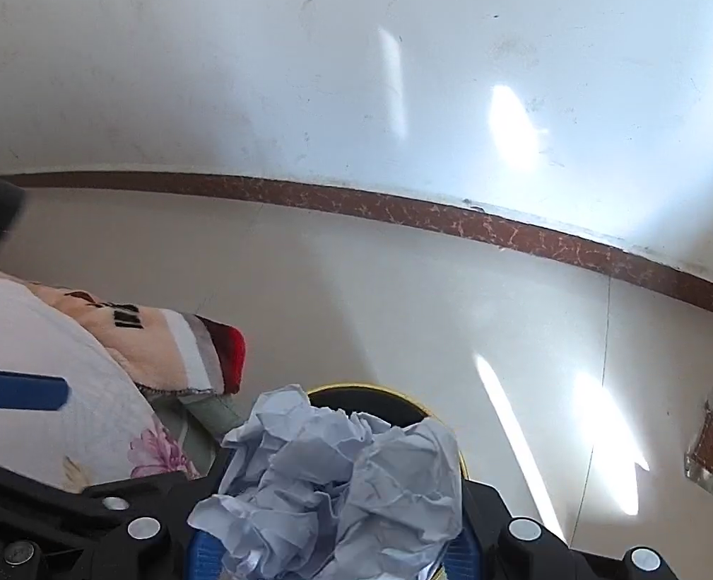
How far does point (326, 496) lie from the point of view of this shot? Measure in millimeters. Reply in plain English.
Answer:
Point (326, 496) has a depth from the camera of 72mm.
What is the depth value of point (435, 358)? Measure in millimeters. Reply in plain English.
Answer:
The distance from the camera to point (435, 358) is 716mm.
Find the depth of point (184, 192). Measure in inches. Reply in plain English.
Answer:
Looking through the camera, point (184, 192) is about 41.8in away.
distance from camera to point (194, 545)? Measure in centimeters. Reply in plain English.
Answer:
From the lens, point (194, 545) is about 6.6cm away.
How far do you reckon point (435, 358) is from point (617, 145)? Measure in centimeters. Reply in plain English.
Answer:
The vector from point (435, 358) to point (617, 145) has a length of 46.7cm.
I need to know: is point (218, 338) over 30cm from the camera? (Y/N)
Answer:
Y
